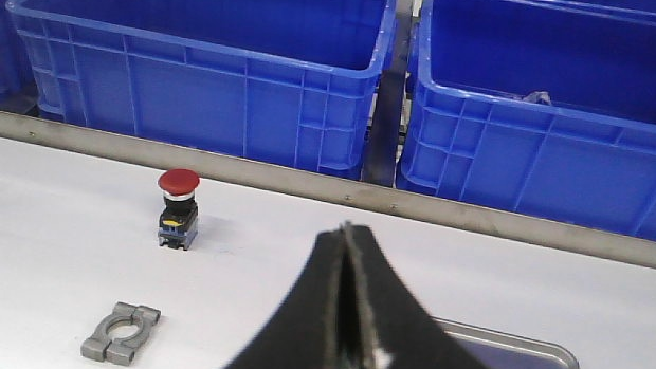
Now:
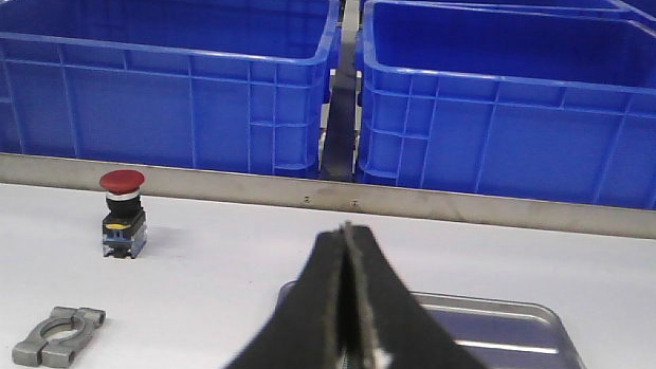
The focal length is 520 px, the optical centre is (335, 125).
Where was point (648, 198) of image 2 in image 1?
out of view
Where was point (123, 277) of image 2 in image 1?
[176, 270]
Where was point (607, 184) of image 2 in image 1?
[650, 218]
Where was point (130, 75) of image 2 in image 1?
[189, 68]
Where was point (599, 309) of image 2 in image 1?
[619, 352]
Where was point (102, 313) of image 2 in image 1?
[158, 312]
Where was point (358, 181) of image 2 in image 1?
[398, 187]
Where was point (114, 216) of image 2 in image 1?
[170, 212]
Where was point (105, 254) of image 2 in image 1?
[160, 243]
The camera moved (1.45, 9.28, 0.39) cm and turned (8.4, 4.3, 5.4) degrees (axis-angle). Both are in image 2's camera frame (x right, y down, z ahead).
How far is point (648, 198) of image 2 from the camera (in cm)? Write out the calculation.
Same point in image 1: out of view, so can't triangulate
Depth by eye ~ 59.3 cm
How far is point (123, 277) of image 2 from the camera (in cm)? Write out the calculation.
Same point in image 1: (176, 270)
Lens distortion: small
Without the rotation = (176, 270) rotated by (-8.4, -4.3, -5.4) degrees = (141, 379)
Shift in y = 379 - 277 = 102 px
Pixels from centre = 379 - 125 = 254 px
Depth = (focal length * move down - pixels from centre * move ahead) / shift = (520 * 9.28 - 254 * 0.39) / 102 = (4825.6 - 99.06) / 102 = 4726.54 / 102 = 46.3 cm
